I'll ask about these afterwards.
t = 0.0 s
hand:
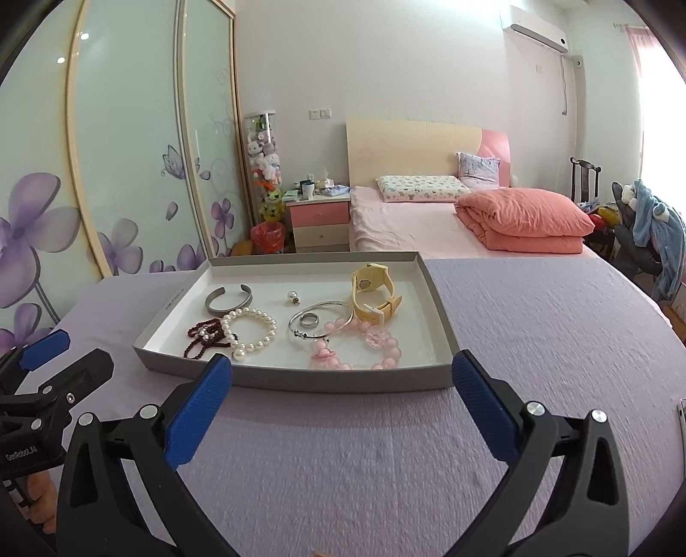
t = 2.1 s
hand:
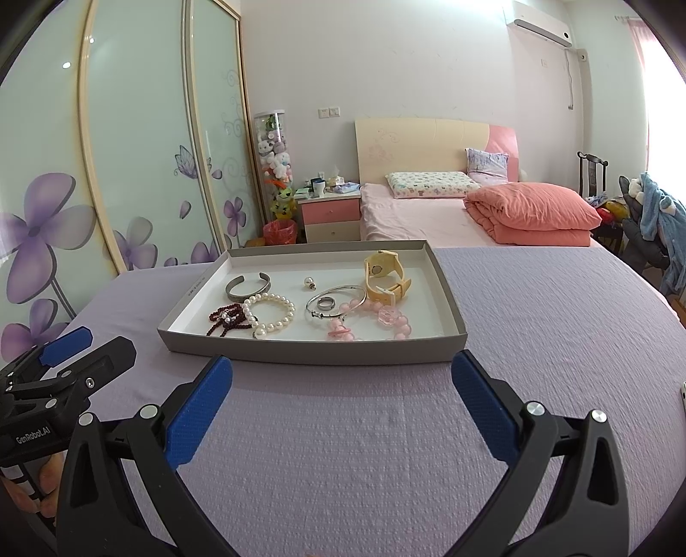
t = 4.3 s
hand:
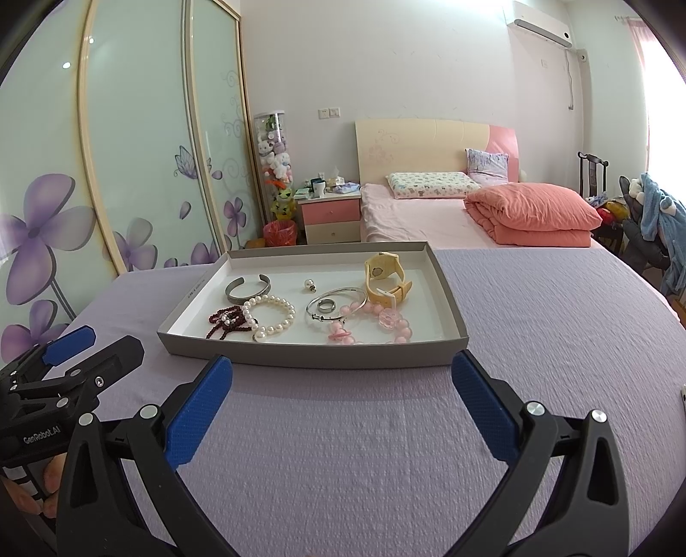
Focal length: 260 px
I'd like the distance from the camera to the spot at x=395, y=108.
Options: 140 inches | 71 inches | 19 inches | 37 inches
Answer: 71 inches
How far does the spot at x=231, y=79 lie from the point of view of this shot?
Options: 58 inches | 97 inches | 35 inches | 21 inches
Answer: 58 inches
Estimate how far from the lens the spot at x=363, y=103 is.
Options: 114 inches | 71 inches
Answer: 71 inches
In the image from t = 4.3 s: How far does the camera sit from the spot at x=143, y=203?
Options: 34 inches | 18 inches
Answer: 34 inches
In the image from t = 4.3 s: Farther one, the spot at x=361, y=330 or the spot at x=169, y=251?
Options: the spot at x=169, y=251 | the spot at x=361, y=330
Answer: the spot at x=169, y=251
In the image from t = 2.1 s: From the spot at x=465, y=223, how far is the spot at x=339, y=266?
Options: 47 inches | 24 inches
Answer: 47 inches
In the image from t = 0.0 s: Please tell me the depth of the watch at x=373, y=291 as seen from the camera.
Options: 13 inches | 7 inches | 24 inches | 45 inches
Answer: 13 inches
